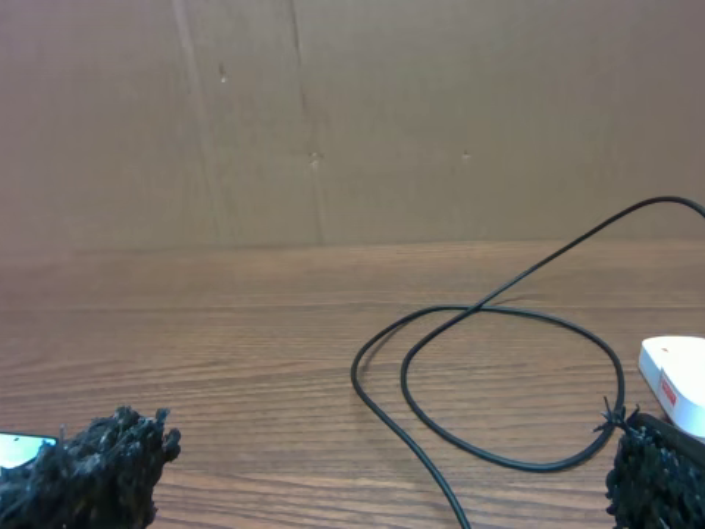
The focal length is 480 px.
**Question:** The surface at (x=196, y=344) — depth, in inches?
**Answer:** 18.6 inches, roughly.

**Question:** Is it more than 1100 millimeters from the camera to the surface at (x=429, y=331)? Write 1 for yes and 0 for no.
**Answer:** 0

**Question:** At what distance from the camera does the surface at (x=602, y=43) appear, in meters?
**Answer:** Approximately 0.498 meters.

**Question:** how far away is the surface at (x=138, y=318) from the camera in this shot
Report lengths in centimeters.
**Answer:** That's 53.5 centimeters.

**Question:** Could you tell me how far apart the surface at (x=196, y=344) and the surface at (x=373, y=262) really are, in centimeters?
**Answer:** It's about 23.0 centimeters.

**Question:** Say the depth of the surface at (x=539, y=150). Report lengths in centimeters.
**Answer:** Somewhere near 55.8 centimeters.

